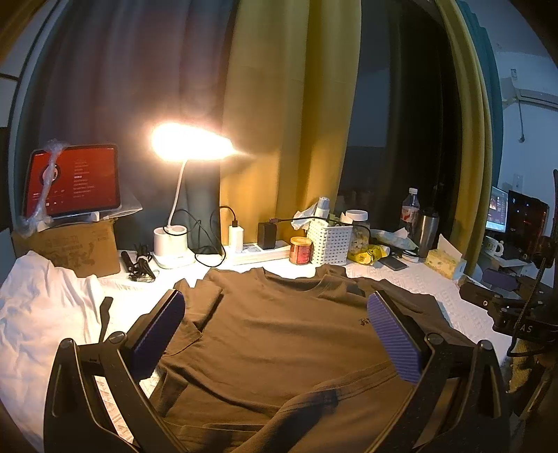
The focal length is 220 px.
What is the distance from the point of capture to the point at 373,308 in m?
0.099

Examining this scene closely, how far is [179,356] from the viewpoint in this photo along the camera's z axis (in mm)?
226

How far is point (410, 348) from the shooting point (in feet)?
0.198

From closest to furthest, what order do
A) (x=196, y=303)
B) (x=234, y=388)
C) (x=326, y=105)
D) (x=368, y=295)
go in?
(x=234, y=388)
(x=196, y=303)
(x=368, y=295)
(x=326, y=105)

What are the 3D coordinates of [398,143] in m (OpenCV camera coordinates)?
(0.664, -0.482, 0.972)

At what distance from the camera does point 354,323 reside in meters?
0.339

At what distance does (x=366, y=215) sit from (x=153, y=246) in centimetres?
58.4

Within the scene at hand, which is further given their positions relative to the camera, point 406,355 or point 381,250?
point 381,250

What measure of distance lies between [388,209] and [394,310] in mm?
1088

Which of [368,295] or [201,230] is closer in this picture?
[368,295]

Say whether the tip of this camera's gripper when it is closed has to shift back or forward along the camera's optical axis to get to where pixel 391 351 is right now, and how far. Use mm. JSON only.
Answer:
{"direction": "back", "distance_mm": 57}

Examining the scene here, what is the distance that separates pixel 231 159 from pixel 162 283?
0.325 metres

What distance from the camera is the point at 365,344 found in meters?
0.288

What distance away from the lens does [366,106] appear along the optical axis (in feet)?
2.916

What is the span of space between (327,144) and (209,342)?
1.672ft

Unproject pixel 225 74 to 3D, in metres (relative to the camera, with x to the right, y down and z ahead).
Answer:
(-0.125, -0.374, 0.402)

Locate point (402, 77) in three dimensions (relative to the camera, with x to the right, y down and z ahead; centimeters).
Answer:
(71.8, -88.6, 83.9)

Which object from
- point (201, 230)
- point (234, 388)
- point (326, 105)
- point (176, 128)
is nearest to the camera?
point (234, 388)

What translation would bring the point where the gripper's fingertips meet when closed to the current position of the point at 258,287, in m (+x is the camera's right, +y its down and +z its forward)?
(-0.037, 0.079, 0.288)

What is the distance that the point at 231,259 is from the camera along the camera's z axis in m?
0.515

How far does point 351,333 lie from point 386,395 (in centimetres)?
13.3

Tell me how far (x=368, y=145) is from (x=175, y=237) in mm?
961

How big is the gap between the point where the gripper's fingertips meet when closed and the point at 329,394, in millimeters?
181

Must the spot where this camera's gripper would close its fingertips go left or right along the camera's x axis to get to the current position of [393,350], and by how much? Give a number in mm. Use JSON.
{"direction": "right", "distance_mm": 50}

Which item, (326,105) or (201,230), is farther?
(201,230)

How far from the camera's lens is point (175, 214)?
19.62 inches

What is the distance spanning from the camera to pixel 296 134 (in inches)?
21.28
